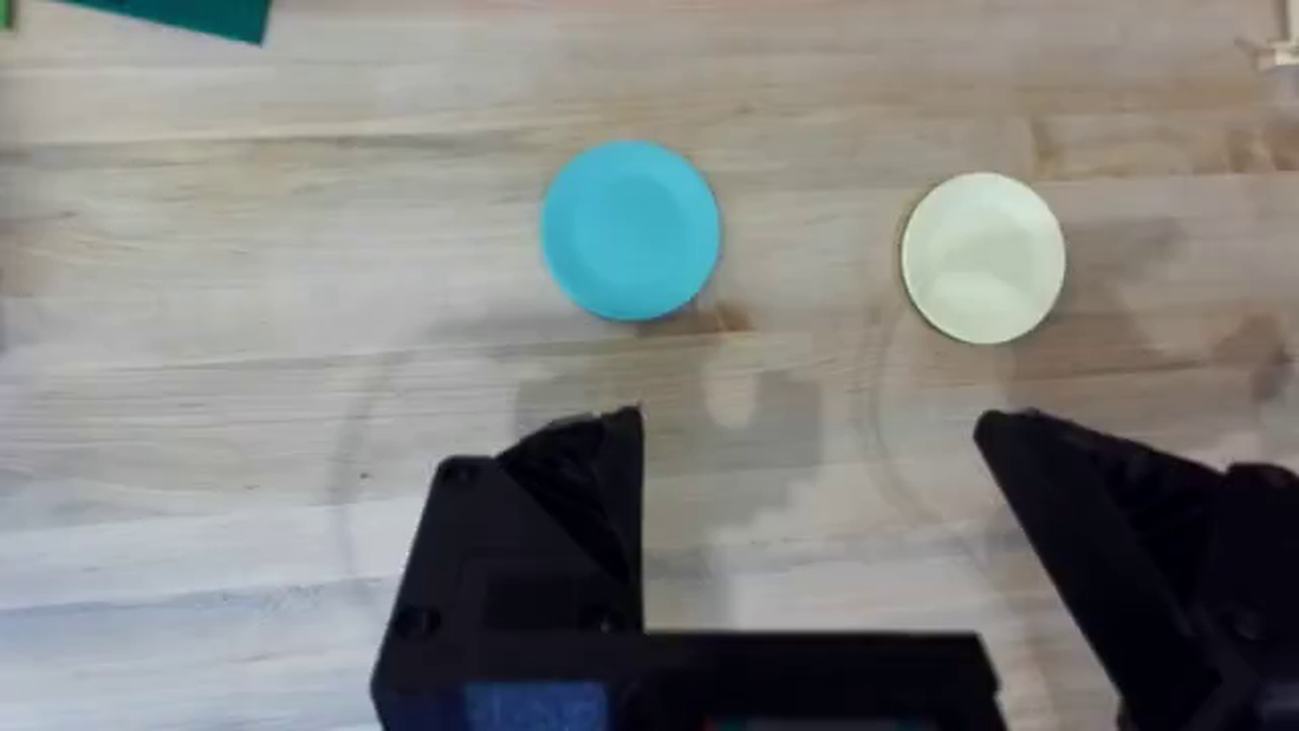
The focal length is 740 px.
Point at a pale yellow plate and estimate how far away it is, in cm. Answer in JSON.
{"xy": [983, 256], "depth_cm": 50.0}
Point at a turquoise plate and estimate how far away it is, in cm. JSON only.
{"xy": [632, 230], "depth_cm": 47.4}
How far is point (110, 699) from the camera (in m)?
0.441
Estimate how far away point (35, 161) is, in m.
0.443
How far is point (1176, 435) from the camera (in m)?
0.514
